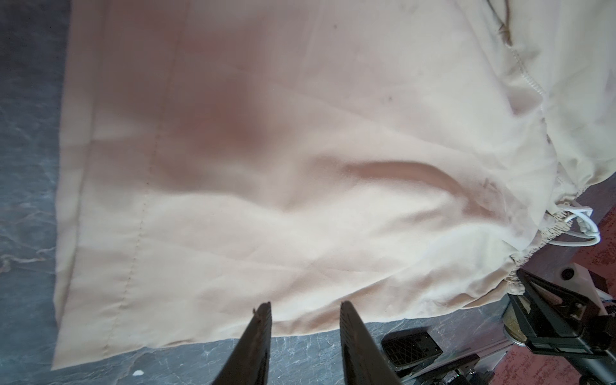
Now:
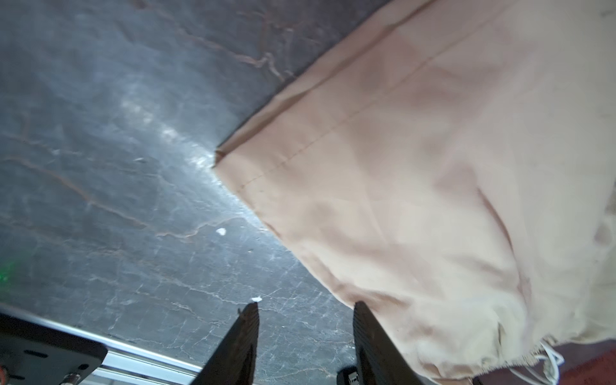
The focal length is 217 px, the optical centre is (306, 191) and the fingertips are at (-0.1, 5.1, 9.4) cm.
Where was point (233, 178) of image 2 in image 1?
[87, 352]
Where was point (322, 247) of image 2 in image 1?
[238, 320]
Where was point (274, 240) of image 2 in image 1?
[192, 345]
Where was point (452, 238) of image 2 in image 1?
[362, 220]
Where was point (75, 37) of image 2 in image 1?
out of view
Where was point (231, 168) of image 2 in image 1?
[74, 350]
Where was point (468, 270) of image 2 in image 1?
[404, 230]
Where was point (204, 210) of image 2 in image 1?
[103, 374]
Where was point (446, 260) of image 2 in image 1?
[377, 237]
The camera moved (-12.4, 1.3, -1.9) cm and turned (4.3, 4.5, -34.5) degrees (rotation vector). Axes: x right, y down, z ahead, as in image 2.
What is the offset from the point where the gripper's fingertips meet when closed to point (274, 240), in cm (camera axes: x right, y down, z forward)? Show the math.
Same point in image 1: (192, 345)
Lens distortion: small
With the camera's turn undone = (192, 345) rotated by (-4.3, -4.5, 34.5) degrees = (83, 271)
Parallax in x = 83 − 274 = -191 px
Pixels from centre = 83 − 306 = -223 px
Depth = (focal length × move right − pixels from centre × move ahead) ÷ parallax = (217 × (-12.4) − (-223) × (-1.9)) ÷ (-191) = (-2690.8 − 423.7) ÷ (-191) = -3114.5 ÷ (-191) = 16.3 cm
Right of the camera ≈ -2.4 cm
Down from the camera ≈ 3.5 cm
Offset = (right, down, depth) − fingertips = (-2.4, 3.5, 16.3) − (-0.1, 5.1, 9.4) = (-2.3, -1.6, 6.9) cm
Between the fingers? no
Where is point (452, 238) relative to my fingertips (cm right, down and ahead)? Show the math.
Same point in image 1: (362, 220)
Lens distortion: small
With the camera's turn undone = (362, 220) rotated by (-4.3, -4.5, 34.5) degrees = (315, 257)
Parallax in x = 315 − 452 = -137 px
Pixels from centre = 315 − 306 = 9 px
Depth = (focal length × move right − pixels from centre × move ahead) ÷ parallax = (217 × (-12.4) − 9 × (-1.9)) ÷ (-137) = (-2690.8 − (-17.1)) ÷ (-137) = -2673.7 ÷ (-137) = 19.5 cm
Right of the camera ≈ 13.2 cm
Down from the camera ≈ 4.0 cm
Offset = (right, down, depth) − fingertips = (13.2, 4.0, 19.5) − (-0.1, 5.1, 9.4) = (13.3, -1.1, 10.1) cm
Between the fingers? no
